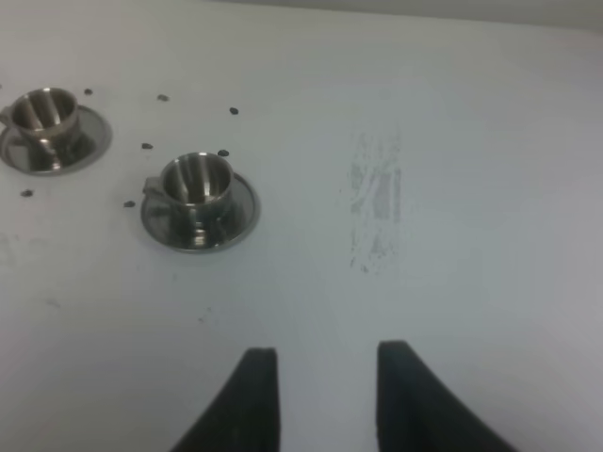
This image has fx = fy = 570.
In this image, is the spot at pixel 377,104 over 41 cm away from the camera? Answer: yep
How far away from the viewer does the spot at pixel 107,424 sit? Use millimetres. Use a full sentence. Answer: The distance from the camera to the spot at pixel 107,424 is 366 mm.
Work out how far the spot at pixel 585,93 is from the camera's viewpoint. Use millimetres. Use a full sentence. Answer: The spot at pixel 585,93 lies at roughly 605 mm from the camera.
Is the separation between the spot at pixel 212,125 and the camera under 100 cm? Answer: yep
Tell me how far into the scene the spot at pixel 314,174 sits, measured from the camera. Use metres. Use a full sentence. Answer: Relative to the camera, the spot at pixel 314,174 sits at a depth of 0.519 m.
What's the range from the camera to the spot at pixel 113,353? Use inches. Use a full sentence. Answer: Looking through the camera, the spot at pixel 113,353 is about 15.7 in away.
